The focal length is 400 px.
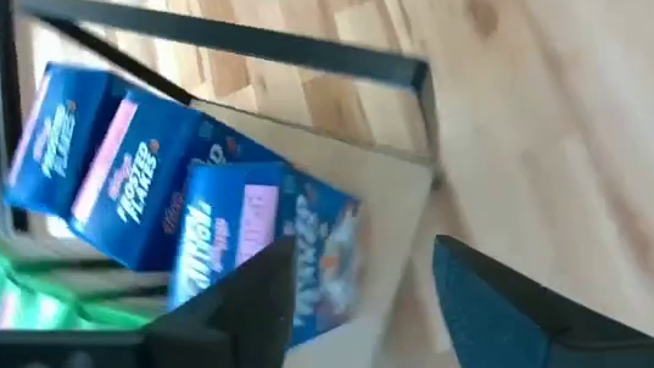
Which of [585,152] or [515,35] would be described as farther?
[515,35]

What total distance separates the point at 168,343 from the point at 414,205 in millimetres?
218

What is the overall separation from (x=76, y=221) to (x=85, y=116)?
0.046 m

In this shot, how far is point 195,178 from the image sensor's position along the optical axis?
0.495 feet

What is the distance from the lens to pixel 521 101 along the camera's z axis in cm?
27.5

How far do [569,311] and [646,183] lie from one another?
0.792 ft

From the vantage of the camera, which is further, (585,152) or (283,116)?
(283,116)

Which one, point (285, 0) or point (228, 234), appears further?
point (285, 0)

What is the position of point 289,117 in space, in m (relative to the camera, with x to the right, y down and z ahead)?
(-0.032, -0.056, 0.334)

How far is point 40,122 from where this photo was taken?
0.179 meters

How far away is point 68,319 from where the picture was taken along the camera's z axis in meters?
0.163

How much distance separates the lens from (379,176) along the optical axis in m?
0.255

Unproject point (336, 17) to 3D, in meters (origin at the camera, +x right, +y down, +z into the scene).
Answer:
(0.008, -0.140, 0.333)

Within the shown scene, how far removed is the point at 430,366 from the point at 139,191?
0.220 metres

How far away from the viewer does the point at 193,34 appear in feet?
0.475

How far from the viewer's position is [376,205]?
0.252 meters

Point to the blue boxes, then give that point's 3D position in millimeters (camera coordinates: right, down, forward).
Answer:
[225,213], at (-37, 11, 144)

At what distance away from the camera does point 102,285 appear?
0.181 metres
